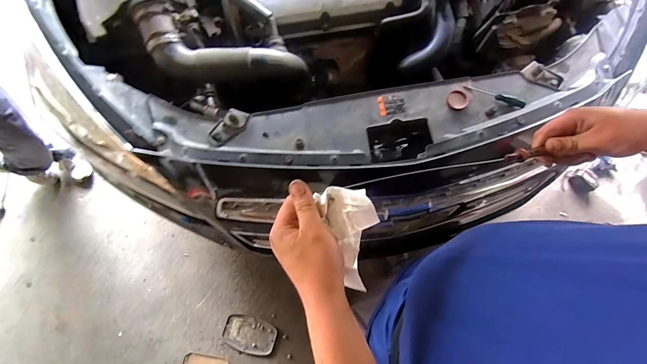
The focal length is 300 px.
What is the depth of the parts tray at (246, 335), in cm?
138.0
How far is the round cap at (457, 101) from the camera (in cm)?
65.8
